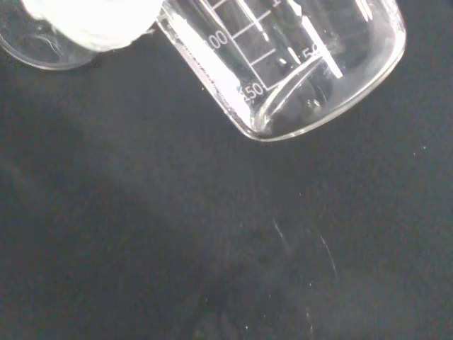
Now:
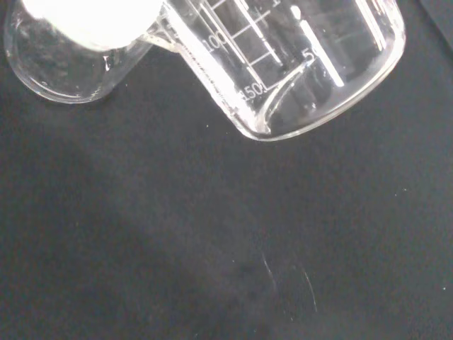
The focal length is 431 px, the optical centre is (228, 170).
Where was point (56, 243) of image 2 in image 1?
[51, 209]
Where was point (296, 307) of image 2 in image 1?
[313, 271]
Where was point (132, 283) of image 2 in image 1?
[133, 248]
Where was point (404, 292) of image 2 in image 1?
[434, 254]
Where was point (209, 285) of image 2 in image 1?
[216, 249]
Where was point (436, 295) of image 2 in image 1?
out of view
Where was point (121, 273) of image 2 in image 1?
[121, 237]
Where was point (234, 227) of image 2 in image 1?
[239, 190]
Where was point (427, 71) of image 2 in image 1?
[435, 27]
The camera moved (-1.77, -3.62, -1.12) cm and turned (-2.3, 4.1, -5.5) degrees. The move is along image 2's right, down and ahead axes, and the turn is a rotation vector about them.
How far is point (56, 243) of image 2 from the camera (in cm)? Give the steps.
Same point in image 1: (51, 209)
Lens distortion: small
With the camera's turn undone = (51, 209) rotated by (2.3, -4.1, 5.5) degrees = (12, 173)
Parallax in y = 173 - 243 = -70 px
Pixels from centre = 173 - 170 = 3 px
Depth = (focal length * move down - pixels from centre * move ahead) / parallax = (431 * (-3.62) - 3 * (-1.12)) / (-70) = (-1560.22 - (-3.36)) / (-70) = -1556.86 / (-70) = 22.2 cm
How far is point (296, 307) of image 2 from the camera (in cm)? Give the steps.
Same point in image 1: (313, 271)
Lens distortion: small
With the camera's turn undone = (313, 271) rotated by (2.3, -4.1, 5.5) degrees = (272, 258)
Parallax in y = 258 - 307 = -49 px
Pixels from centre = 258 - 170 = 88 px
Depth = (focal length * move down - pixels from centre * move ahead) / parallax = (431 * (-3.62) - 88 * (-1.12)) / (-49) = (-1560.22 - (-98.56)) / (-49) = -1461.66 / (-49) = 29.8 cm
